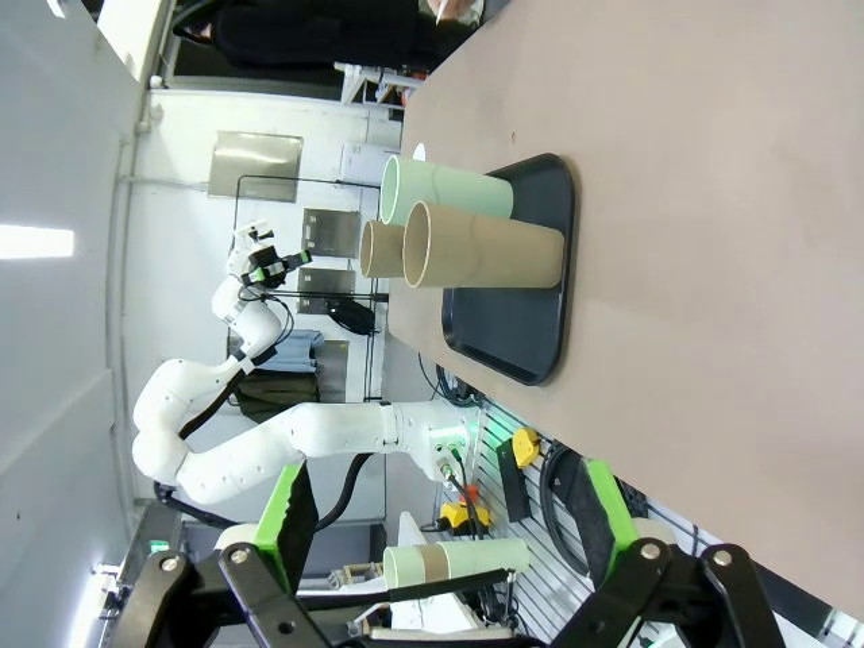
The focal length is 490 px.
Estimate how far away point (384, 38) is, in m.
2.014
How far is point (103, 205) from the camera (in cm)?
314.4
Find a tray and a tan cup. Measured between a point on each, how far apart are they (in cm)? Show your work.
Tray: pixel (508, 330), depth: about 61.3 cm
Tan cup: pixel (454, 249), depth: about 44.0 cm
Offset in the image plane: about 10.4 cm
Depth offset = 61.3 - 44.0 = 17.3 cm
Distance = sqrt(offset in the image plane^2 + depth offset^2) = sqrt(10.4^2 + 17.3^2) = 20.2 cm
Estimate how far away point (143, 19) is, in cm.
297.3
